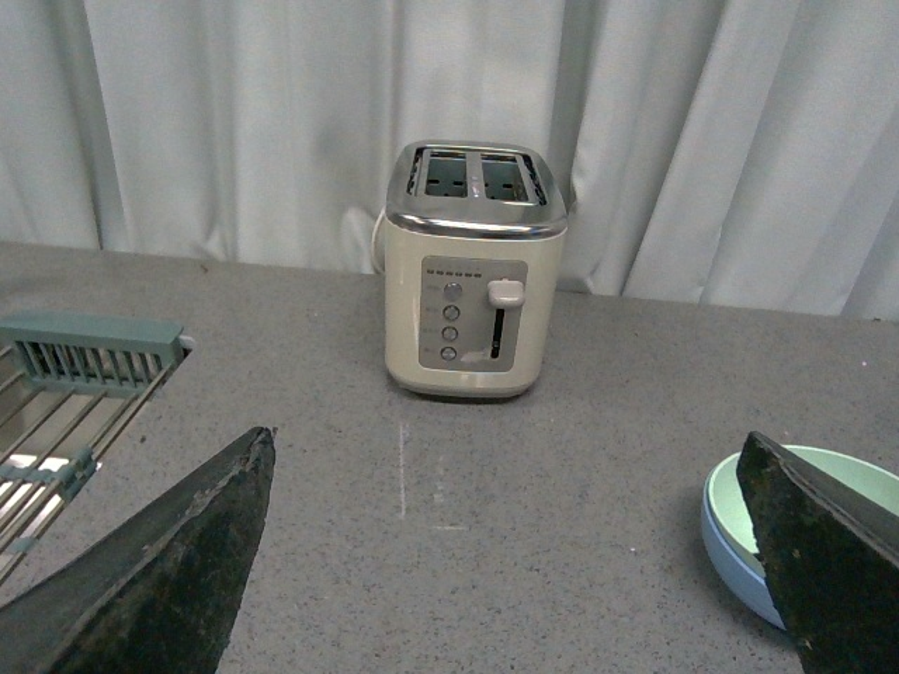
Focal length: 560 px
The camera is 33.4 centimeters above the table.
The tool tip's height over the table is 26.4 centimeters.
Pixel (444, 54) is 27.2 centimeters above the table.
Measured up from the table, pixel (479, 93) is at 23.5 centimeters.
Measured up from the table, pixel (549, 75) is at 26.0 centimeters.
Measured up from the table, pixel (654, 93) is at 25.0 centimeters.
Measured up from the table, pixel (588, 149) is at 19.1 centimeters.
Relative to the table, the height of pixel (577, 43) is 29.1 centimeters.
